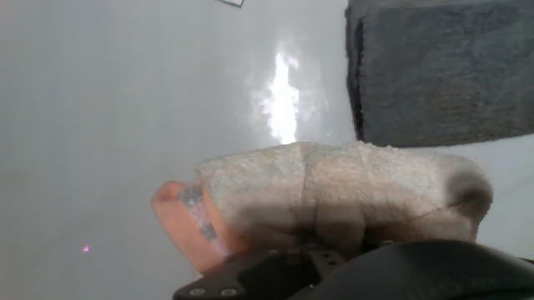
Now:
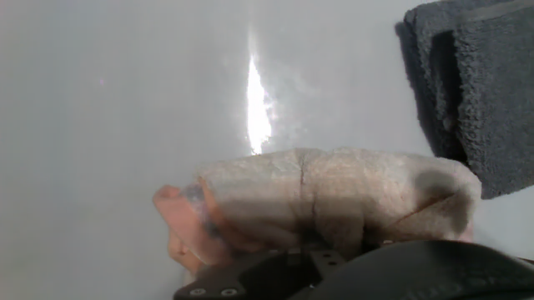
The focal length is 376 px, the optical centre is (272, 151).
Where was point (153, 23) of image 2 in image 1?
[177, 49]
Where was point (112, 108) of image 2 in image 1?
[150, 112]
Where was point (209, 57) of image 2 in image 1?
[219, 72]
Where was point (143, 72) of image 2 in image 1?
[171, 85]
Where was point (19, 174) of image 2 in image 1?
[87, 161]
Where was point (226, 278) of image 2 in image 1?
on the gripper
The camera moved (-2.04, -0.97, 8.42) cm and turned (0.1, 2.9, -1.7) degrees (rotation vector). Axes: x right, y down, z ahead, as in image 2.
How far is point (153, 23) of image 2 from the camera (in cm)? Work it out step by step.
Same point in image 1: (177, 49)
Lens distortion: small
Corrected for the turn = (177, 49) rotated by (-0.1, -2.9, 1.7) degrees = (160, 45)
Parallax in y = 45 − 23 = 22 px
Pixels from centre = 45 − 151 = -106 px
Depth = (focal length × move down − pixels from centre × move ahead) / parallax = (376 × (-0.97) − (-106) × 8.42) / 22 = (-364.72 − (-892.52)) / 22 = 527.8 / 22 = 24.0 cm
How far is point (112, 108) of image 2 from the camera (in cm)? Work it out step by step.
Same point in image 1: (150, 112)
Lens distortion: small
Corrected for the turn = (150, 112) rotated by (-0.1, -2.9, 1.7) degrees = (130, 108)
Parallax in x = 130 − 112 = 18 px
Pixels from centre = 130 − 272 = -142 px
Depth = (focal length × move right − pixels from centre × move ahead) / parallax = (376 × (-2.04) − (-142) × 8.42) / 18 = (-767.04 − (-1195.64)) / 18 = 428.6 / 18 = 23.8 cm
